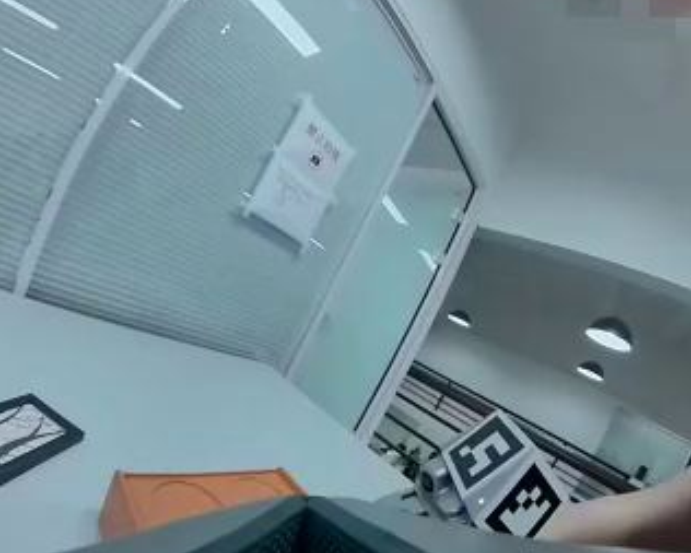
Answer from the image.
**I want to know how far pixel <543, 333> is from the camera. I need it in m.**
5.136 m

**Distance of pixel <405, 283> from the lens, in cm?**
207.4 cm

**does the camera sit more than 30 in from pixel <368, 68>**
yes

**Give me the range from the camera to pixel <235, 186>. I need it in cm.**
105.7 cm

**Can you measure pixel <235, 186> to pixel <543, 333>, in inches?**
221.9 in

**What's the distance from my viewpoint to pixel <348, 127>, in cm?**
133.7 cm

